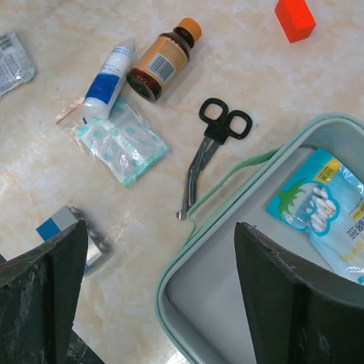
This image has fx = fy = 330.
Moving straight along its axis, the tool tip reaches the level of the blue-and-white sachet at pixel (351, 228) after ten centimetres.
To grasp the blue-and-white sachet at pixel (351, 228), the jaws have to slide right.
